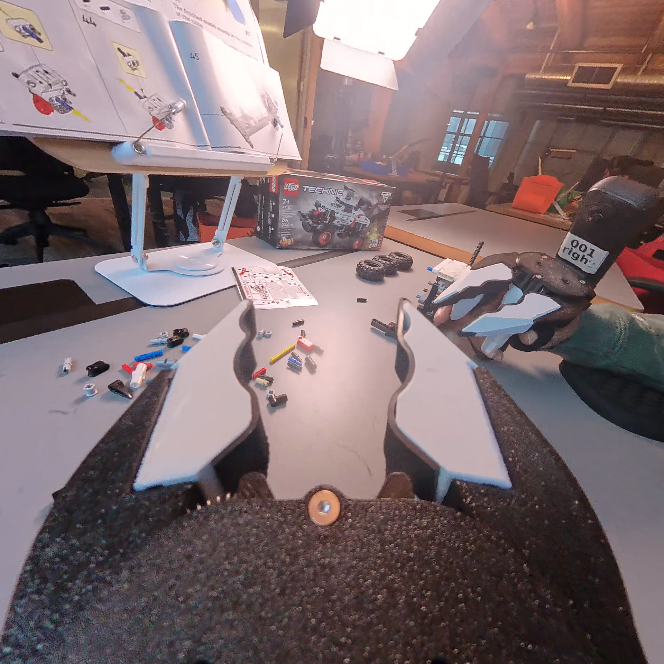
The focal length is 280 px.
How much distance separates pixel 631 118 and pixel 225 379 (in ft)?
24.569

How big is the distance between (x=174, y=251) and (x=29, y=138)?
25.6 centimetres

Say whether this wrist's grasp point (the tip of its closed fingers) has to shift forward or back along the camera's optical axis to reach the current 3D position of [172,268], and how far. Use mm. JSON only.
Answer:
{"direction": "forward", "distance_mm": 261}

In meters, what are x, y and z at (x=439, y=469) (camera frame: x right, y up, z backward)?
(0.024, -0.031, -0.063)

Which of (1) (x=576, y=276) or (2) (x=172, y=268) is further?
(2) (x=172, y=268)

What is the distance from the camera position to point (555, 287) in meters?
0.262

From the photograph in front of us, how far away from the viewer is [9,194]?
1454 millimetres

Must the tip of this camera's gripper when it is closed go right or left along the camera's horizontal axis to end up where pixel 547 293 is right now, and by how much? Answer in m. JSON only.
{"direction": "right", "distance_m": 0.207}

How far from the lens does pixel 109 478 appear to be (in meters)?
0.060

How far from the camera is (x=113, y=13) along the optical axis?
10.22 inches

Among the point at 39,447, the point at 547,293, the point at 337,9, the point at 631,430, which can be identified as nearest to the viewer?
the point at 39,447

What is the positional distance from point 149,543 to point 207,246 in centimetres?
53.4

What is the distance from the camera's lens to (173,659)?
0.036 meters

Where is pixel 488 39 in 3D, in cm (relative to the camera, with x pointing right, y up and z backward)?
(240.9, 450.1, -428.8)

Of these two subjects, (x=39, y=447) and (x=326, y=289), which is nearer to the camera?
(x=39, y=447)

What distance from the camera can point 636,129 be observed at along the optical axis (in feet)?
15.053

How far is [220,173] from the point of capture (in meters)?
0.363

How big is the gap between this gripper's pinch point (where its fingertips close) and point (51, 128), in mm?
275

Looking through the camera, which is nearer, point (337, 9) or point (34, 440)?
point (34, 440)

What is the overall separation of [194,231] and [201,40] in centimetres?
203.0

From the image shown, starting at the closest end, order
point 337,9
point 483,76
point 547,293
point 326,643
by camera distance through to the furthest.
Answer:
point 326,643, point 547,293, point 337,9, point 483,76

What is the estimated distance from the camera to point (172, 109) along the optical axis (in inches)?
11.85

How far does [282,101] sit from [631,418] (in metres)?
0.632

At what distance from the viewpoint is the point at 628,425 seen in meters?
0.295

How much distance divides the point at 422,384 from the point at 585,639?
5.4 centimetres

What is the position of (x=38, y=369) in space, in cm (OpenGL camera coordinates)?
(-25.0, -3.2, -23.7)

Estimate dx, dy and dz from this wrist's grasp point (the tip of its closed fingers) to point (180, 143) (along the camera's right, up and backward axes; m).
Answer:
(-0.167, 0.193, -0.154)
